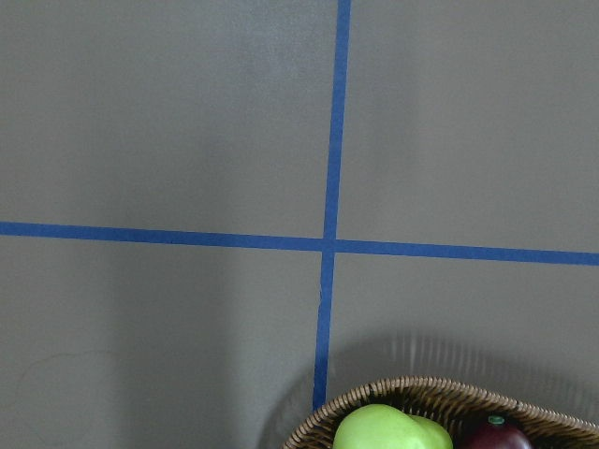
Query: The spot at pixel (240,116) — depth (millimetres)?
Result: 334 mm
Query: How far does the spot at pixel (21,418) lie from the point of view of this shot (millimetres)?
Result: 327 mm
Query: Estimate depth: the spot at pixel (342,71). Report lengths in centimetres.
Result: 33.8 cm
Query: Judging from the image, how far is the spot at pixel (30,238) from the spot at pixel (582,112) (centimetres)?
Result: 44.6 cm
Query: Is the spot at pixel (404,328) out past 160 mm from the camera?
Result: Yes
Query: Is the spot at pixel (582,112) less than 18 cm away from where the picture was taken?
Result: No
